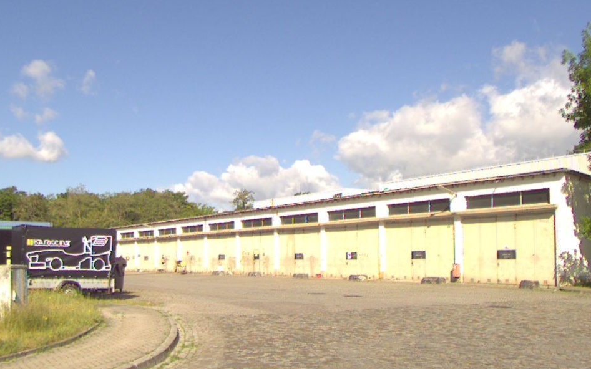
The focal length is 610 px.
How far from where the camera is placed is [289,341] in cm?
1070

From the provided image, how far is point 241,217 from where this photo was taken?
56.6 m

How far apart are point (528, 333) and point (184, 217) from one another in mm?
54772

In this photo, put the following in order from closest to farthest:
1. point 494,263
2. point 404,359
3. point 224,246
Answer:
point 404,359 < point 494,263 < point 224,246

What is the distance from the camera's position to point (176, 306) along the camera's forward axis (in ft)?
54.9

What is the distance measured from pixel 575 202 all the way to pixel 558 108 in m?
4.64

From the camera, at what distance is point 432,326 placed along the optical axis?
13.1 meters

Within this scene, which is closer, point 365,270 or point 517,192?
point 517,192

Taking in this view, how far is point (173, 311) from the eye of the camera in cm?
1556

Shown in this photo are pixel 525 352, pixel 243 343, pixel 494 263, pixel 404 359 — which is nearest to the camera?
pixel 404 359

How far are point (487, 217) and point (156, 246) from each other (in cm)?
4342

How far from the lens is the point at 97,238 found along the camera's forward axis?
1929cm

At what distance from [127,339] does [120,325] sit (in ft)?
5.81

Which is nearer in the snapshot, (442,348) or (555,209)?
(442,348)

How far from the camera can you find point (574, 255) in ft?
109

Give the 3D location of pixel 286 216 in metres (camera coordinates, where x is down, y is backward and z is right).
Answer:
(2.66, -52.77, -0.83)

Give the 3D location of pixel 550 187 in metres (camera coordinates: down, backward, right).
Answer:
(0.24, -33.27, 12.58)

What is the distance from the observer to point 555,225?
3288 centimetres

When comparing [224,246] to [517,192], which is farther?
[224,246]

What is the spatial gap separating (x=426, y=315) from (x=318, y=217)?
31867 mm

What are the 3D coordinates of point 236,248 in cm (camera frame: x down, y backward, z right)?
(566, -5622, -548)

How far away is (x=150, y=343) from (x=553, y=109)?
28937 mm

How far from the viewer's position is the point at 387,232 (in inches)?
1646
